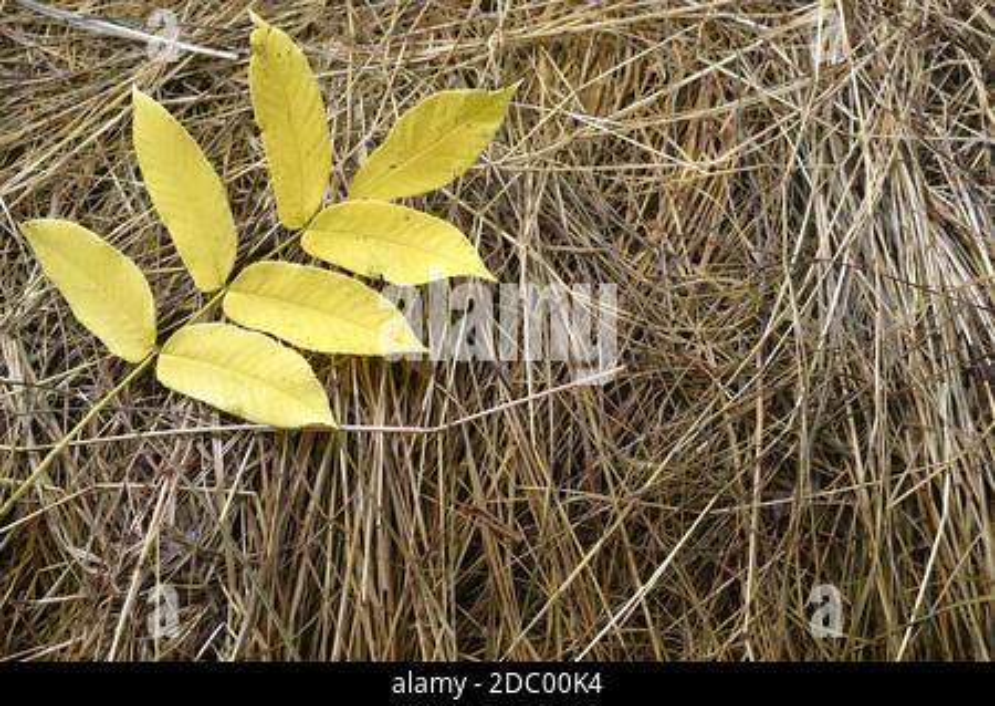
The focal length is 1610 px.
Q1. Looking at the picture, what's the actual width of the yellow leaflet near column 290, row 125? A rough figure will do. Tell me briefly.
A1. It measures about 30 mm.

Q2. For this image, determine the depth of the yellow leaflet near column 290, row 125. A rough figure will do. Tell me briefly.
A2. The depth is 708 mm.

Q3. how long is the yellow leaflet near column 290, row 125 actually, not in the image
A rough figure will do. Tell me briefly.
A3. Probably 92 mm.

